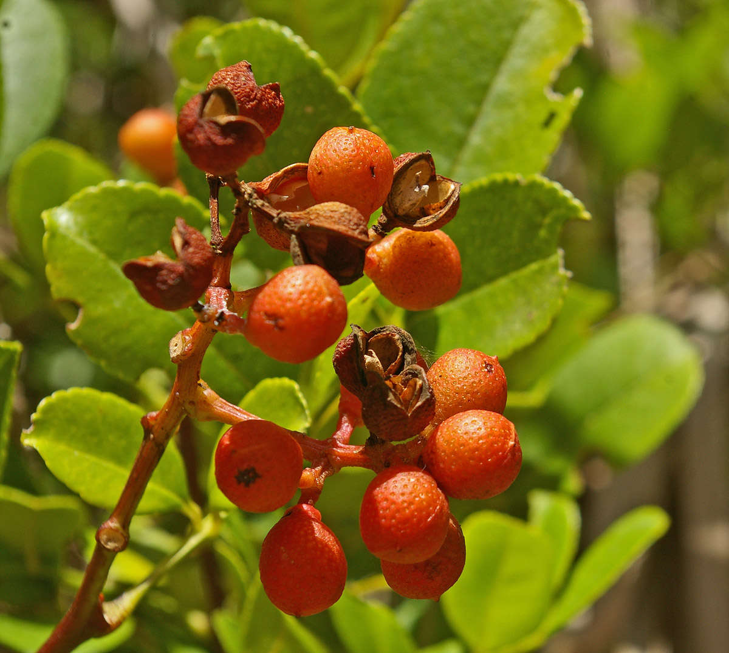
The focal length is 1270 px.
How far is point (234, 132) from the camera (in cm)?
6.7
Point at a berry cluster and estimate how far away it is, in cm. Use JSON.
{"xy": [368, 367], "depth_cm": 7.1}
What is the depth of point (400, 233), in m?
0.077
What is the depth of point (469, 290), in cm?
9.7
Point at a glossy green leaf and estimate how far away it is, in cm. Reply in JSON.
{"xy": [117, 299], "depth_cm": 9.3}
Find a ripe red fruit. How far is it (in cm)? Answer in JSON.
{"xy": [302, 564], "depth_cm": 7.2}
